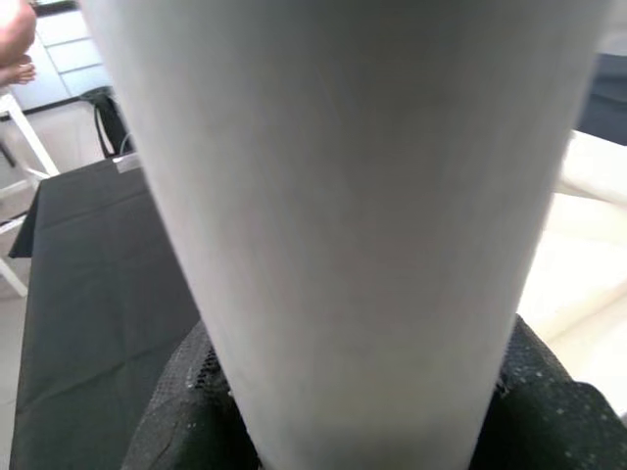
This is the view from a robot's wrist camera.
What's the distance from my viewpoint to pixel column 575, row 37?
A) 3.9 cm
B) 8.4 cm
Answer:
A
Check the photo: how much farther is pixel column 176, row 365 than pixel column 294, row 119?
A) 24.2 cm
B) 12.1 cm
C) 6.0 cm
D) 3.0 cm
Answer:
D
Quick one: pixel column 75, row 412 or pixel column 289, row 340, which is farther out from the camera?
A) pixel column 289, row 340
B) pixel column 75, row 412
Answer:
B
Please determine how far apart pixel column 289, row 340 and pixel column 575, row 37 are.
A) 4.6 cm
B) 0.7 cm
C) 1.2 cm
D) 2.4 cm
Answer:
A
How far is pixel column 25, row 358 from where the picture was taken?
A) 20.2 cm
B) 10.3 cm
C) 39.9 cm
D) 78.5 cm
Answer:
C
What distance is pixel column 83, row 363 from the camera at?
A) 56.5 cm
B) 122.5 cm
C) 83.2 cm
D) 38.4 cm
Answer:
D
